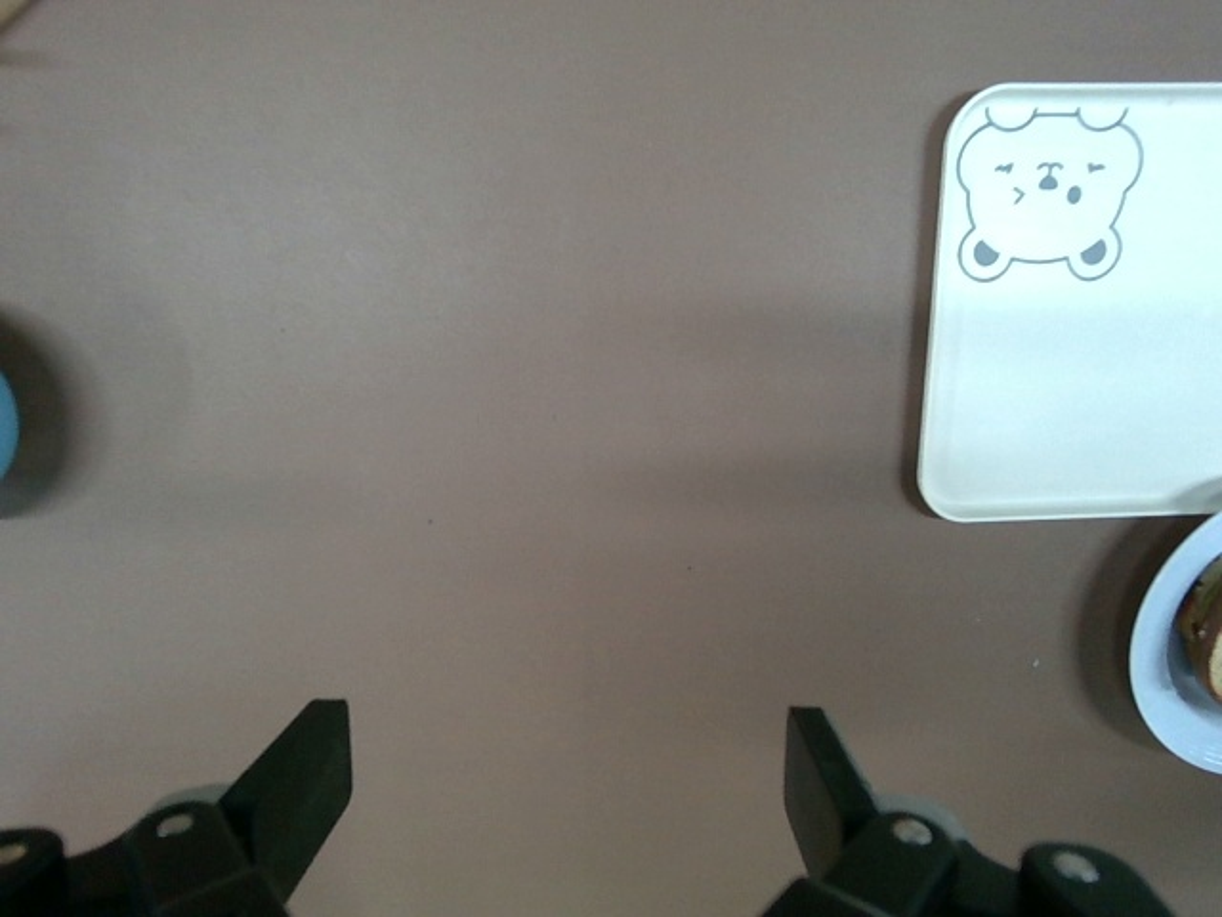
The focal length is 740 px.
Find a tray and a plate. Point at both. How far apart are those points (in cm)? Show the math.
Tray: pixel (1075, 367), depth ≈ 47.8 cm
Plate: pixel (1180, 715), depth ≈ 51.3 cm
Offset across the image ≈ 25.7 cm
Depth offset = 51.3 − 47.8 = 3.5 cm
Straight-line distance = √(offset across the image² + depth offset²) = √(25.7² + 3.5²) = 25.9 cm
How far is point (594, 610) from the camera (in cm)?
50.0
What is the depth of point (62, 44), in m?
0.407
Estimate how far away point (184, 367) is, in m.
0.449
